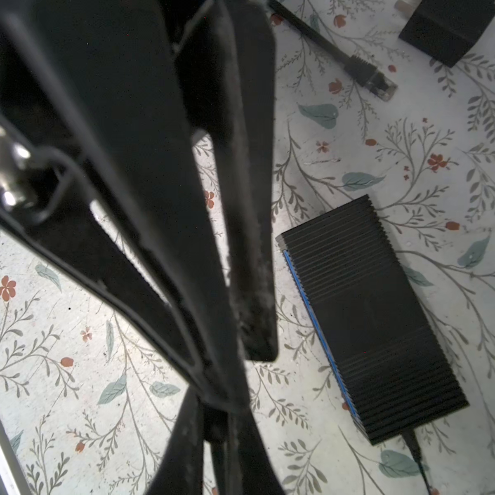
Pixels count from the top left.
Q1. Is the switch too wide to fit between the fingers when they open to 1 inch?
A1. yes

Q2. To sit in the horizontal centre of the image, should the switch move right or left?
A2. left

